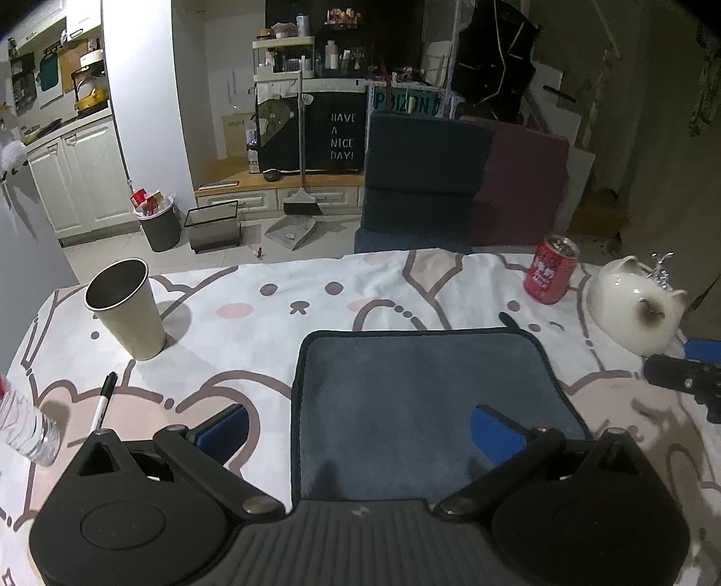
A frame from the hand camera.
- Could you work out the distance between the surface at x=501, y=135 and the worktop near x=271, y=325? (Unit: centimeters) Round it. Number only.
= 162
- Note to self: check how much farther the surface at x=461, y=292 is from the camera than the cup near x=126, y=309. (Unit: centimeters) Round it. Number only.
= 17
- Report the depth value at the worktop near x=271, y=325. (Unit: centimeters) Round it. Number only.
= 40
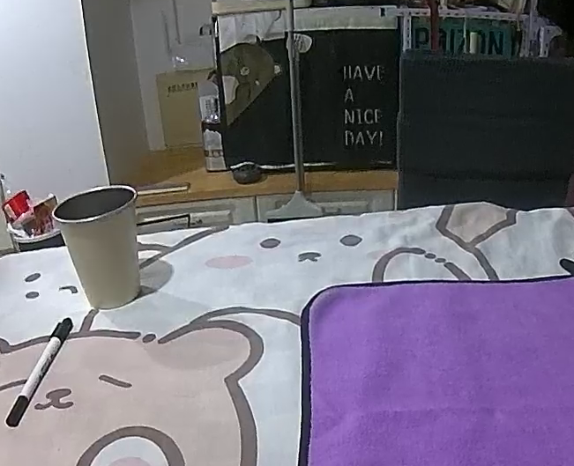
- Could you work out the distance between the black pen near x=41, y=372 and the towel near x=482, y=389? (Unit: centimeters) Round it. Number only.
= 37
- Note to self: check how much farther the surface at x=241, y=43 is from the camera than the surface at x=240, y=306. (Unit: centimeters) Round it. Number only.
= 158
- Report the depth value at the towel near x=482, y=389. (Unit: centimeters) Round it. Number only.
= 47
